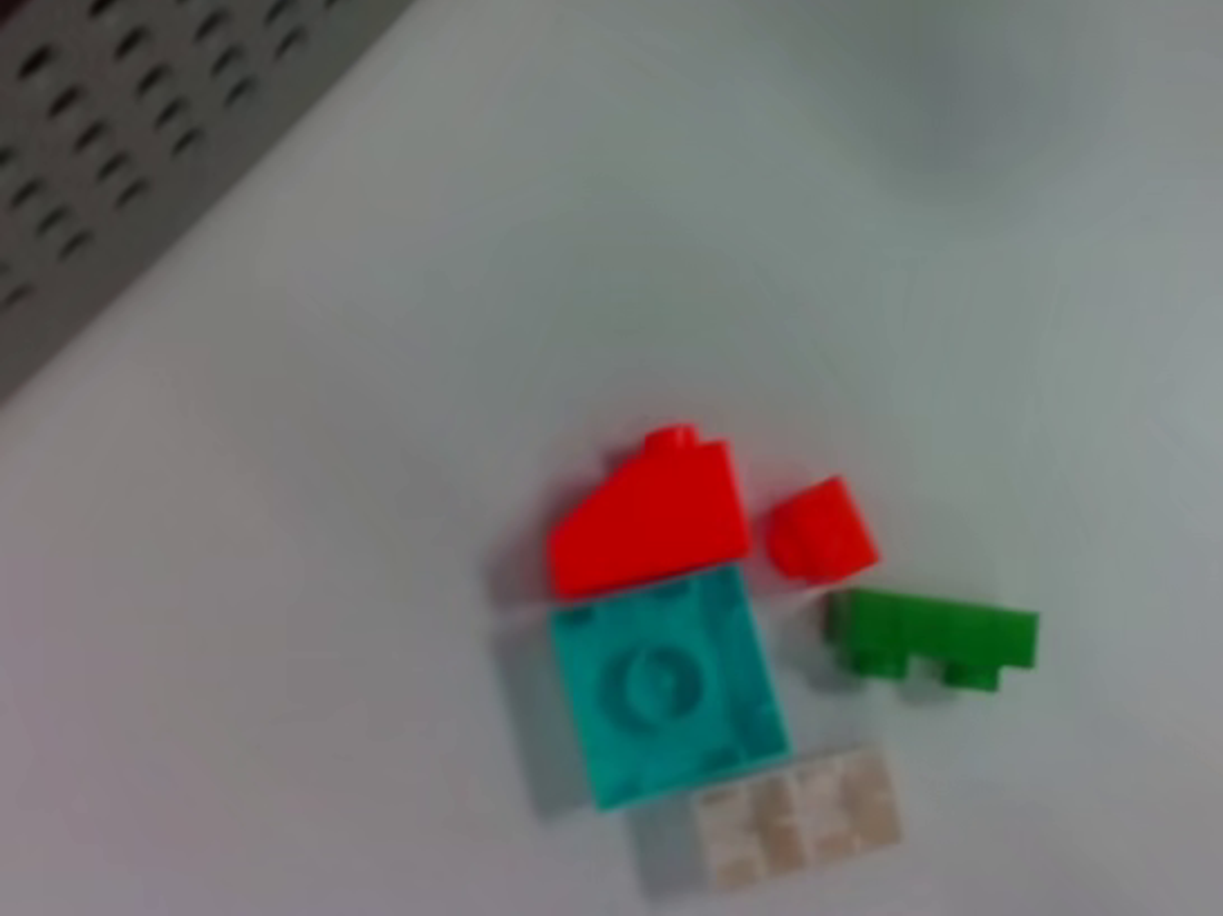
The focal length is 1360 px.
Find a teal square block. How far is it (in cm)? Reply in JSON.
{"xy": [664, 668], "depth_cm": 21.8}
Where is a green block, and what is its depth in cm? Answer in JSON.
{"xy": [879, 630], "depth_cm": 22.0}
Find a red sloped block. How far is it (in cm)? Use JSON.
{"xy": [668, 513], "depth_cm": 21.8}
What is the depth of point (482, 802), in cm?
21.7
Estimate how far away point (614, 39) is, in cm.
24.5
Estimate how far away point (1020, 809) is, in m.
0.232
